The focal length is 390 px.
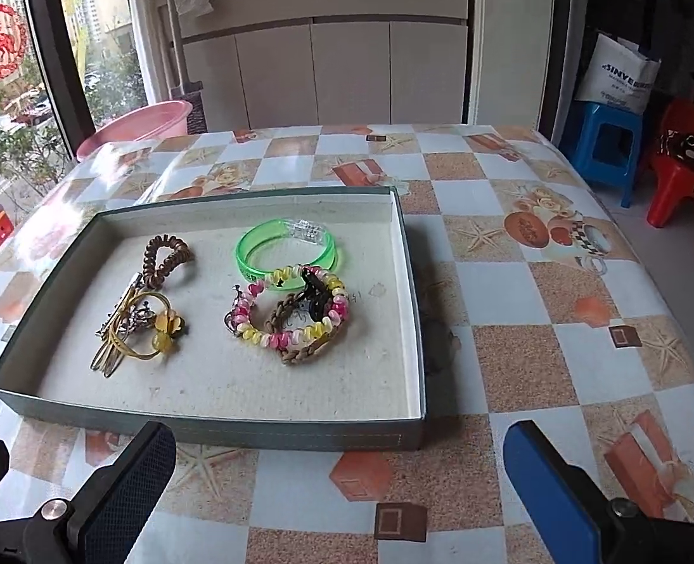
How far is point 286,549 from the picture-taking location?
15.2cm

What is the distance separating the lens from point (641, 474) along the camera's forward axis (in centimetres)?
15.8

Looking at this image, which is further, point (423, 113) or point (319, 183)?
point (423, 113)

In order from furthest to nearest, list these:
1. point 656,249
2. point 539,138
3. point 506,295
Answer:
point 656,249 > point 539,138 > point 506,295

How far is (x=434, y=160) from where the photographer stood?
43.0 centimetres

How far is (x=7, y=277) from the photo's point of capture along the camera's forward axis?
0.307 m

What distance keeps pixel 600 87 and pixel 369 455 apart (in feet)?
5.284

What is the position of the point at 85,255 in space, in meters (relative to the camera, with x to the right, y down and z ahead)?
(-0.246, -0.030, 0.308)

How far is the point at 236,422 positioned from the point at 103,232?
28.0cm

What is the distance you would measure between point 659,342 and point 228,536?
314 mm

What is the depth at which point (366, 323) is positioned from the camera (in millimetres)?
253

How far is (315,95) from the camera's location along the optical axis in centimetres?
141.5

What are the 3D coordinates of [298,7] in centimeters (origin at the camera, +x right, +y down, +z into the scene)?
(-16.7, -100.0, 115.0)

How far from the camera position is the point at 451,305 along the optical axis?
26.5 centimetres

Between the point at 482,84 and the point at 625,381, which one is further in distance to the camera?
the point at 482,84

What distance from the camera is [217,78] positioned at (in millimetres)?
1344

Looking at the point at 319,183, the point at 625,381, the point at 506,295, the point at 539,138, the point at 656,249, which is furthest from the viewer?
the point at 656,249

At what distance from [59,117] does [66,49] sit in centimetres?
23.7

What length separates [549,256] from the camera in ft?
0.980

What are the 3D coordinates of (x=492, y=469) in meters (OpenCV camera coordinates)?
(0.077, 0.097, 0.178)

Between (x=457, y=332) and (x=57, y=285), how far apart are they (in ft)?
1.061

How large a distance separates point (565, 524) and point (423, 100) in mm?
1560

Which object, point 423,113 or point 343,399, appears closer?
point 343,399
